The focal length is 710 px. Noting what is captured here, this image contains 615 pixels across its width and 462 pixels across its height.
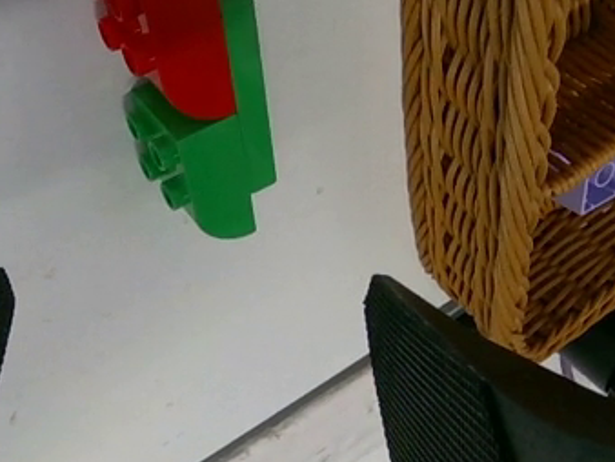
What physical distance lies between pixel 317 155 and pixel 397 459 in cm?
16.0

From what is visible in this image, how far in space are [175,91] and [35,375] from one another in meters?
0.133

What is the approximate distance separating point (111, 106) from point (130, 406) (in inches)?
5.72

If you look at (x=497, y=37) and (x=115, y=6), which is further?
(x=497, y=37)

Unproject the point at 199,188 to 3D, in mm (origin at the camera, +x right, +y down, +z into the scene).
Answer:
(-31, -12, 201)

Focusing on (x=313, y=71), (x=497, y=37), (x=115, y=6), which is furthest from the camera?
(x=313, y=71)

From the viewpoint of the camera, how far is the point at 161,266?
0.839ft

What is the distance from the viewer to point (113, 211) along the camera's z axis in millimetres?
227

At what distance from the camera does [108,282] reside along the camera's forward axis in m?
0.245

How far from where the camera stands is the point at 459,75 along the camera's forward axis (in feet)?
0.809

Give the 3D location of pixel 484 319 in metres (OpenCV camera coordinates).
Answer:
(0.076, 0.038, 0.322)

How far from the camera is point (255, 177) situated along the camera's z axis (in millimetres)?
211

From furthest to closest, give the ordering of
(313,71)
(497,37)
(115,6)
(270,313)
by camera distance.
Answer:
(270,313), (313,71), (497,37), (115,6)

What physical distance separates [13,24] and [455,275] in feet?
0.742

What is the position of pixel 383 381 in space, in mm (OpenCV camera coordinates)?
(14, 28, 136)

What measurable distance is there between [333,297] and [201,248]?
9.4 cm

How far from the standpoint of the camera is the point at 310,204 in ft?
0.940

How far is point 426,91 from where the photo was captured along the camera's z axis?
0.874ft

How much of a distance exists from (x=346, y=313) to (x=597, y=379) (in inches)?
6.58

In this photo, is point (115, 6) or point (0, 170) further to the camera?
point (0, 170)

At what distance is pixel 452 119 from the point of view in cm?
26.6

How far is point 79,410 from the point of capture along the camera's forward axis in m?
0.277

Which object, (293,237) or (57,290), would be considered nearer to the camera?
(57,290)
